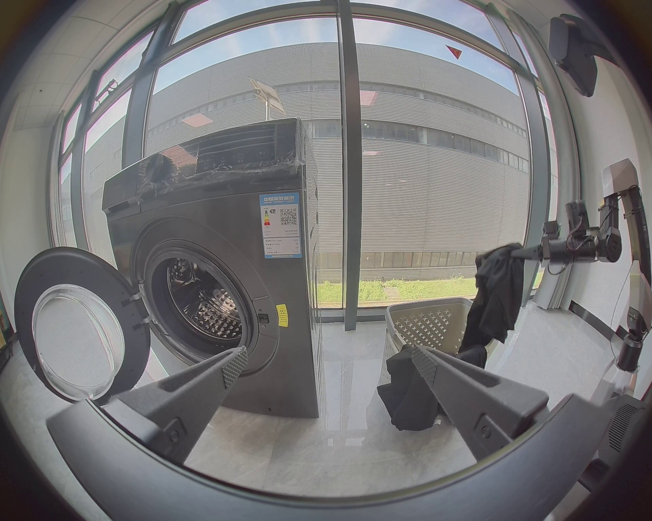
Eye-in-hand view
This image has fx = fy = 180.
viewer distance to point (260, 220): 27.9 cm
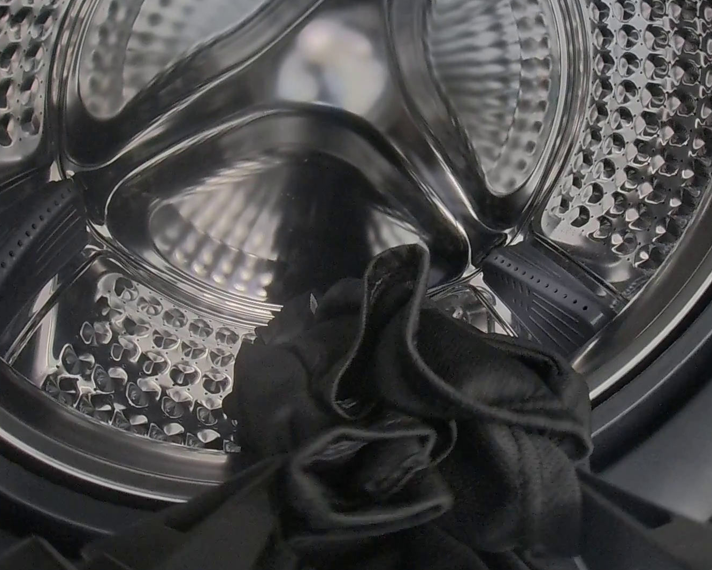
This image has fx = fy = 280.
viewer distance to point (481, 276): 28.6 cm
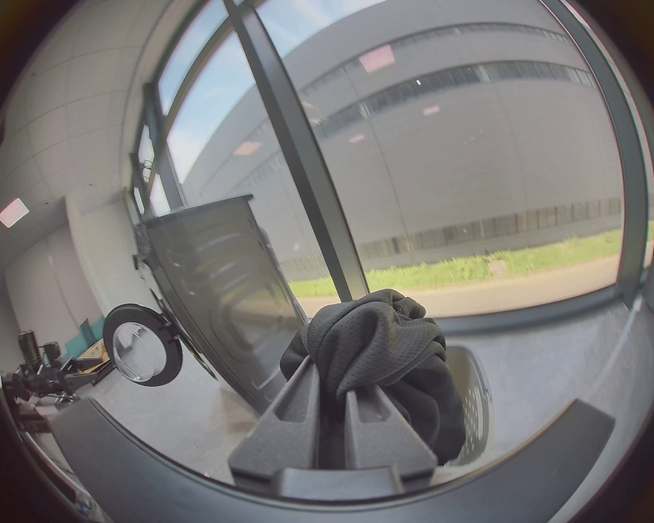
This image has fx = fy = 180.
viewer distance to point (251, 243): 57.8 cm
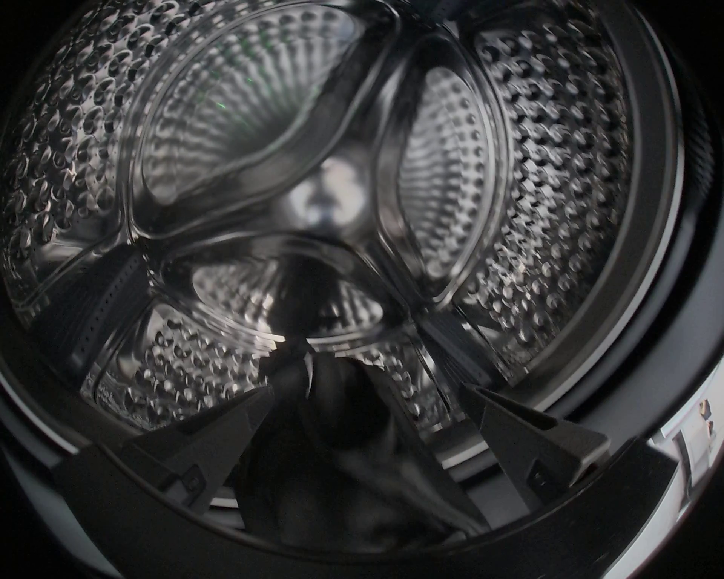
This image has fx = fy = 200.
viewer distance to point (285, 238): 20.4 cm
